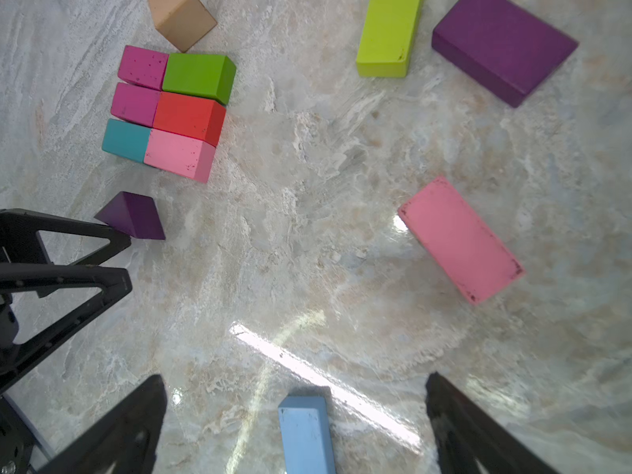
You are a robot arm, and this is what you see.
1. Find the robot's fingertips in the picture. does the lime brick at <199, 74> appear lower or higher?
In the picture, the lime brick at <199, 74> appears higher than the robot's fingertips.
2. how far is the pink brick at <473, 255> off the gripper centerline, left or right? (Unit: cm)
Best guess: 8.8 centimetres right.
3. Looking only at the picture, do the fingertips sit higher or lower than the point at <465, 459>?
The fingertips are higher in the picture.
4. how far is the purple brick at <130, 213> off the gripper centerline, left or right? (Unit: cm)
Best guess: 14.0 centimetres left.
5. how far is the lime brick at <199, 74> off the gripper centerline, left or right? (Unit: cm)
Best guess: 8.1 centimetres left.
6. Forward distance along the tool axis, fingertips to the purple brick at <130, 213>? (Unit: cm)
About 14.0 centimetres along the axis.
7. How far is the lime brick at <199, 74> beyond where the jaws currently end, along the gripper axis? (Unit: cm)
Something like 17.7 centimetres.
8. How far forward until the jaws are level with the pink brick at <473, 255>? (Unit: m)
Around 0.056 metres to go.
